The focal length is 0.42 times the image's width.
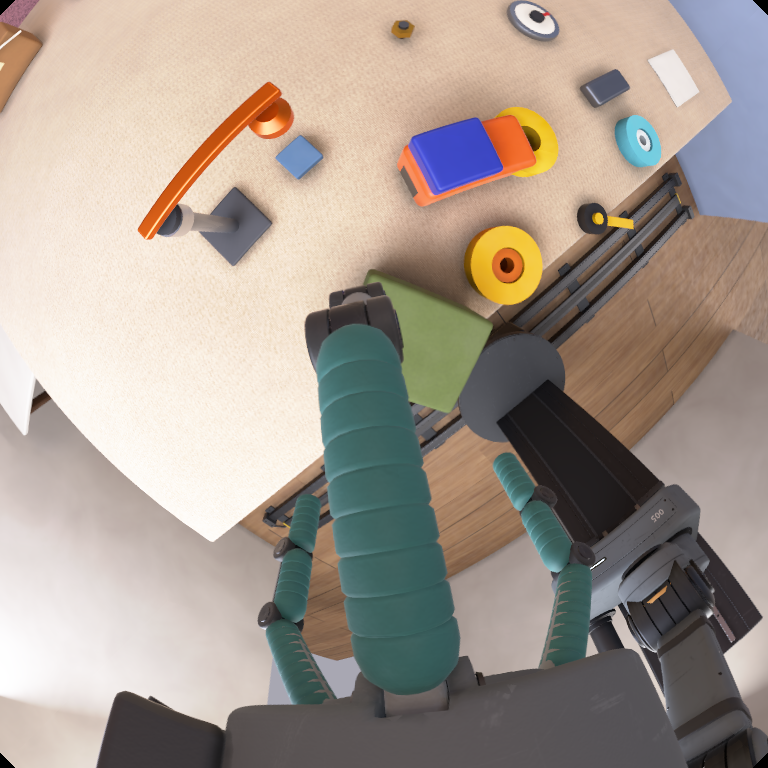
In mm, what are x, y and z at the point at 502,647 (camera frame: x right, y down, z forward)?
(675, 1502, 1305)

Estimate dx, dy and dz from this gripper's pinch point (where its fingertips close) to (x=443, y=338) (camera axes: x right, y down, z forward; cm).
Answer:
(6.8, -8.5, 21.7)

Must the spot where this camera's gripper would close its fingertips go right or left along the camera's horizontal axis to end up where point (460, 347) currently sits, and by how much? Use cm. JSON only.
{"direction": "right", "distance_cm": 9.1}

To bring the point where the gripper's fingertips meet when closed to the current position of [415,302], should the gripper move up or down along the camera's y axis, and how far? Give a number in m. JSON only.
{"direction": "up", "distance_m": 0.125}

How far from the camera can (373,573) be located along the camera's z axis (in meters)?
0.04

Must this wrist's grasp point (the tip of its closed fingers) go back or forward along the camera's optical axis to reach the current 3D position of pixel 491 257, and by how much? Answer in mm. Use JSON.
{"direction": "forward", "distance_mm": 248}

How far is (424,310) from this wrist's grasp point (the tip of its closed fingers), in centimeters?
23.7

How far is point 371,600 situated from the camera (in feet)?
0.11

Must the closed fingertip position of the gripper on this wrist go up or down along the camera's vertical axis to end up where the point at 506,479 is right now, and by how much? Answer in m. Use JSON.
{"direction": "down", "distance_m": 0.025}

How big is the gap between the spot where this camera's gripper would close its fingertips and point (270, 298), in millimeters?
374

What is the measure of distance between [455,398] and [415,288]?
156 mm

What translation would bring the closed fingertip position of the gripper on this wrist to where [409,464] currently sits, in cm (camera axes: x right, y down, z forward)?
(-0.2, -1.7, -12.8)

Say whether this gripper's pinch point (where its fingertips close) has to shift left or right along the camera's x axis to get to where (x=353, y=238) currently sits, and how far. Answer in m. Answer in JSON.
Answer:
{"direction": "left", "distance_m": 0.050}

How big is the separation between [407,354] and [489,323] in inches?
4.43

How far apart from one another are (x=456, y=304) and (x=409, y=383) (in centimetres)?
12.4

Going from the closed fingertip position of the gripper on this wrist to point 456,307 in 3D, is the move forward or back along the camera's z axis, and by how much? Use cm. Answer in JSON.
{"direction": "forward", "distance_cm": 20.5}

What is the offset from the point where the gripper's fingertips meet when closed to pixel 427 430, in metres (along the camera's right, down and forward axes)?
(0.188, 0.178, 1.238)

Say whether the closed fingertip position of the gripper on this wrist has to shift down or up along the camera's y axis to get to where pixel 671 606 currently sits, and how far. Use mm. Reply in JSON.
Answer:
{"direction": "down", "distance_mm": 223}

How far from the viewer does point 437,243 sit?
443mm

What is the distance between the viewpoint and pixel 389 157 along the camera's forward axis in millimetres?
385
